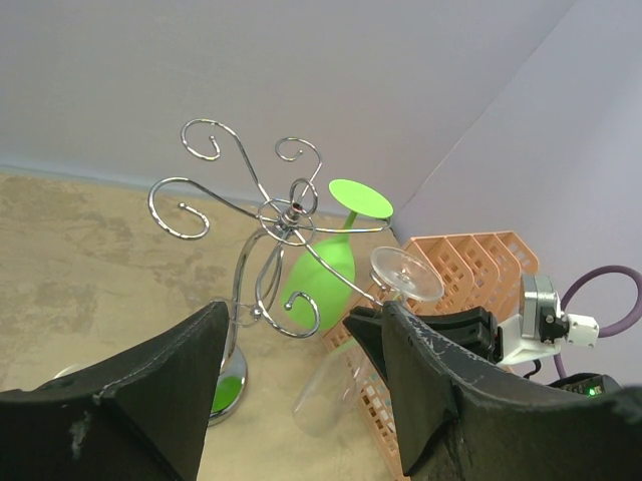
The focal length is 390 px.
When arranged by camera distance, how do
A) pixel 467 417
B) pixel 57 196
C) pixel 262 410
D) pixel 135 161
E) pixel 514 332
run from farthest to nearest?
pixel 135 161 → pixel 57 196 → pixel 262 410 → pixel 514 332 → pixel 467 417

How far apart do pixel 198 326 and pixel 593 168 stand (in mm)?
842

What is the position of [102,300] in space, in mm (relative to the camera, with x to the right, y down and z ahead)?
(-322, 81, 557)

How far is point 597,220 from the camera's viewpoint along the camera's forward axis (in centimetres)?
72.3

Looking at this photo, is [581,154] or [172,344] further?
[581,154]

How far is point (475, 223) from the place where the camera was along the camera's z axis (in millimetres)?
931

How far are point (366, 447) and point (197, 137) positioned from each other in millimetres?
613

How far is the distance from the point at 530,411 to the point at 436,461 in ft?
0.141

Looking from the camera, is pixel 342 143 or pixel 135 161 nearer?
pixel 135 161

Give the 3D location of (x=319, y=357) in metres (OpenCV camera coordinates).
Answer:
(-0.011, 0.197, 0.678)

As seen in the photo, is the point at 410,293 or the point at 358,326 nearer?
the point at 410,293

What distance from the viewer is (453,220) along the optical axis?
3.223ft

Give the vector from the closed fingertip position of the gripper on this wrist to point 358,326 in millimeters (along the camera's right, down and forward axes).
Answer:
(38, 50, 209)

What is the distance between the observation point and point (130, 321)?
55.8cm

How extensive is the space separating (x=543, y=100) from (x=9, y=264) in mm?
992

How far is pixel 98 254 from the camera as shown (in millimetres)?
604

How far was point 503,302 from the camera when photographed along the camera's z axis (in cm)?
69.4

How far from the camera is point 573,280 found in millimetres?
752

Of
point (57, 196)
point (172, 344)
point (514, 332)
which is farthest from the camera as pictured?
point (57, 196)

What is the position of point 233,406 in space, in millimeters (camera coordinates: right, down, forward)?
(-128, 224, 535)

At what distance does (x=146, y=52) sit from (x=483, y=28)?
61.3 cm

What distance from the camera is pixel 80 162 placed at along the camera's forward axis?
0.686m

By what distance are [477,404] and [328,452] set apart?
0.587 m

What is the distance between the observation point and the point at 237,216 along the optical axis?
81.3 centimetres

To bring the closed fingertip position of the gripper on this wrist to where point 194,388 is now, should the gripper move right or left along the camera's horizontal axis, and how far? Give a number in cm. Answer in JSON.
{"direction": "left", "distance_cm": 2.9}

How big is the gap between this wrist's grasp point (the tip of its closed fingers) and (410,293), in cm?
19.6

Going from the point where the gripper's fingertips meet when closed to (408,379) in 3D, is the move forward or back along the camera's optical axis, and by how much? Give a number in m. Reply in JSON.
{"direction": "back", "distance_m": 0.045}
